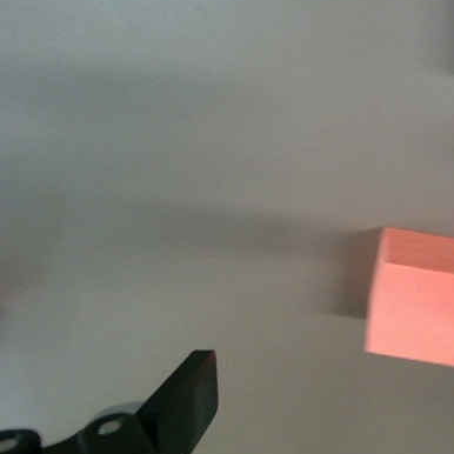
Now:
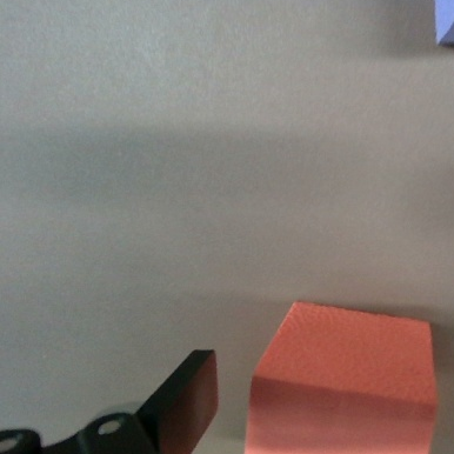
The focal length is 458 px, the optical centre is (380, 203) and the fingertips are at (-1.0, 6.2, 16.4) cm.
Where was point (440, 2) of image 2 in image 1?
out of view
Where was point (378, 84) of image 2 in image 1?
[447, 89]
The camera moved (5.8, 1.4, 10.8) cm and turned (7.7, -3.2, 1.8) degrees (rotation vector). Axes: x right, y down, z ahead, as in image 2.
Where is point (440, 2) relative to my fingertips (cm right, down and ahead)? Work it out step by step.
Same point in image 1: out of view, so can't triangulate
Estimated depth ≈ 15.6 cm
Right of the camera = (x - centre x) · depth / focal length = (440 - 380) · 15.6 / 458 = 2.0 cm
Down from the camera = (y - centre y) · depth / focal length = (2 - 203) · 15.6 / 458 = -6.8 cm
Offset = (right, down, depth) - fingertips = (2.0, -6.8, 15.6) - (-1.0, 6.2, 16.4) = (3.0, -13.0, -0.8) cm
Between the fingers? no
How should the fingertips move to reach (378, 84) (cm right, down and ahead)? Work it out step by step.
Same point in image 1: (447, 89)
Lens distortion: small
With the camera's turn undone = (447, 89) rotated by (-7.7, 3.2, -1.8) degrees = (469, 149)
Disparity in x = 469 - 378 = 91 px
Pixels from centre = 469 - 380 = 89 px
Depth = (focal length · move right - pixels from centre · move ahead) / disparity = (458 · 5.8 - 89 · 10.8) / 91 = (2656.4 - 961.2) / 91 = 1695.2 / 91 = 18.6 cm
Right of the camera = (x - centre x) · depth / focal length = (378 - 380) · 18.6 / 458 = -0.1 cm
Down from the camera = (y - centre y) · depth / focal length = (84 - 203) · 18.6 / 458 = -4.8 cm
Offset = (right, down, depth) - fingertips = (-0.1, -4.8, 18.6) - (-1.0, 6.2, 16.4) = (0.9, -11.0, 2.2) cm
Between the fingers? no
